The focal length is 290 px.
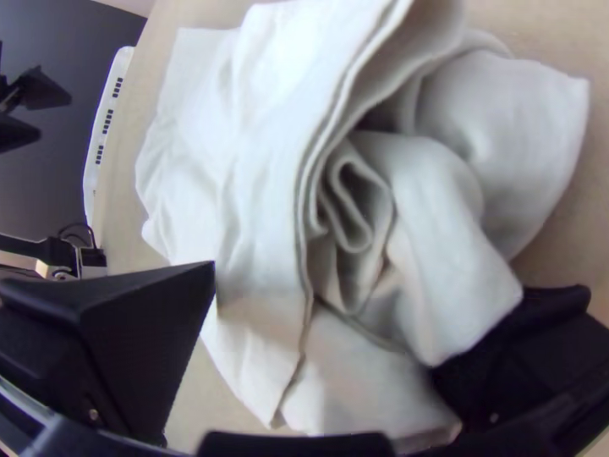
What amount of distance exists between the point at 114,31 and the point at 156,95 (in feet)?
4.445

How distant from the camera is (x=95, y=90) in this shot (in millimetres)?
1065

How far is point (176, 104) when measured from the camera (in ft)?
0.706

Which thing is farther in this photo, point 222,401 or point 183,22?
point 183,22

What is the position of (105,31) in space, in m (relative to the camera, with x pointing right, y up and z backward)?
(-1.039, 0.979, -0.971)

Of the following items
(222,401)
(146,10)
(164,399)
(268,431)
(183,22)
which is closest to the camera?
(164,399)

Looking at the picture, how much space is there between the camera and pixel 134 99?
1.255 ft

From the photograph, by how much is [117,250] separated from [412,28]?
48.8 centimetres

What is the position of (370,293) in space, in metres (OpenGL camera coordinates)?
(0.021, -0.021, -0.089)

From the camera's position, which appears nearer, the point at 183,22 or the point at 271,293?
the point at 271,293

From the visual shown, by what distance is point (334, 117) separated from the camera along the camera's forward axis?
75mm

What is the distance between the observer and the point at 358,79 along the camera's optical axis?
71mm

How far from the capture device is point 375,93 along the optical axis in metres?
0.073

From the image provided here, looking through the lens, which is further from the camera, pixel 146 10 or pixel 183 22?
pixel 146 10

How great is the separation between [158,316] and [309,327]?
4.7cm

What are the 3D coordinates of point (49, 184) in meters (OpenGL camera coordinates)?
(-1.287, 0.171, -1.034)

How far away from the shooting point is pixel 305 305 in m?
0.090

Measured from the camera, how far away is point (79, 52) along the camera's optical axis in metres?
0.926

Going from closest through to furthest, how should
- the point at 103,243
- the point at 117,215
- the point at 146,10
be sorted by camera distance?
the point at 117,215
the point at 103,243
the point at 146,10

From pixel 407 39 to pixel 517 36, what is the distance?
0.179 feet

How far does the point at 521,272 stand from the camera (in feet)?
0.245

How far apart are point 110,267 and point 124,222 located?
0.497 ft

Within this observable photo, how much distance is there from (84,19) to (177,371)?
1.714m
